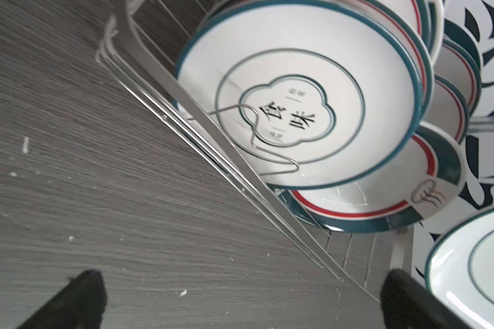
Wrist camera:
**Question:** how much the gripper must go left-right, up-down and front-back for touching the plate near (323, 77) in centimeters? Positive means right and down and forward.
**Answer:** 6.2, -2.0, 13.8

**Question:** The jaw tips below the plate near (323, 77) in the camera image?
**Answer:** yes

